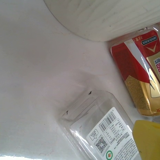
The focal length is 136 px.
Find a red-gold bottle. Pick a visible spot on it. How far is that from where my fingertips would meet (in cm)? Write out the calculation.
Where the fingertips would meet: at (65, 127), depth ~ 9.4 cm
Red-gold bottle: at (146, 73), depth ~ 21.3 cm
Ahead = object depth - fingertip depth = 21.3 - 9.4 = 11.9 cm
Right of the fingertips ~ 13.0 cm
Down from the fingertips ~ -4.0 cm
Distance = sqrt(ahead**2 + right**2 + down**2) = sqrt(11.9**2 + 13.0**2 + (-4.0)**2) = 18.1 cm
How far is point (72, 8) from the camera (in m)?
0.181
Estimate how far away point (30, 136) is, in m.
0.198
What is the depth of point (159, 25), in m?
0.289
